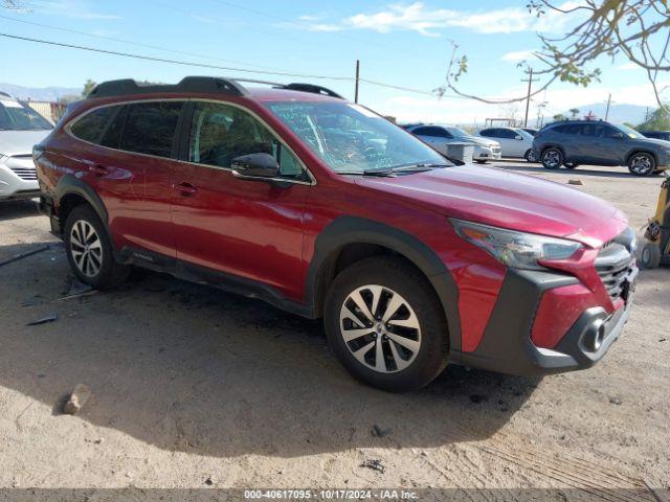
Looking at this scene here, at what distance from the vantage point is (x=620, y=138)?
18.2m

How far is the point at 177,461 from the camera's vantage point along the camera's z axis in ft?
8.87

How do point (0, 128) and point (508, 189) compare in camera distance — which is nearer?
point (508, 189)

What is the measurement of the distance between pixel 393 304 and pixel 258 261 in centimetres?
104

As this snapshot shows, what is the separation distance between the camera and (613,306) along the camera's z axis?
299 centimetres

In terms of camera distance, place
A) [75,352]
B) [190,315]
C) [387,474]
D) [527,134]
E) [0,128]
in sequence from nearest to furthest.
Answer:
[387,474] → [75,352] → [190,315] → [0,128] → [527,134]

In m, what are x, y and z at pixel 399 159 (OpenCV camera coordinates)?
(0.47, -0.67, 4.05)

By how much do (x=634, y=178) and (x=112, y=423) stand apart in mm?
17766

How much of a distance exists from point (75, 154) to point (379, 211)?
3253 mm

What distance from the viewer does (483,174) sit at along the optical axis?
13.0ft

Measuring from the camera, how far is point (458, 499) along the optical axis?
2449mm

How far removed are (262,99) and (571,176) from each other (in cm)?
1567

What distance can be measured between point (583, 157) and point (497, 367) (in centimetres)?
1830

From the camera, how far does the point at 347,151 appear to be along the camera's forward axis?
380 centimetres

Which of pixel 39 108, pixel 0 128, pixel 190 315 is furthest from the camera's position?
pixel 39 108

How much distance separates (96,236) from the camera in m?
4.91

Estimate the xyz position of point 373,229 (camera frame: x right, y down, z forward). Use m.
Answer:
(0.21, -0.12, 3.10)

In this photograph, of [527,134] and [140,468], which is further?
[527,134]

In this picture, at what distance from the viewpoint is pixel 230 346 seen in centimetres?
394

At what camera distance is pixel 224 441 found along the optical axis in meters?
2.85

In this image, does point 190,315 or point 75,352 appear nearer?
point 75,352

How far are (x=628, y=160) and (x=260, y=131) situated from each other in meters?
17.7

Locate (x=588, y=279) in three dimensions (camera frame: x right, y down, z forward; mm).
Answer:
(1293, 147, 2818)
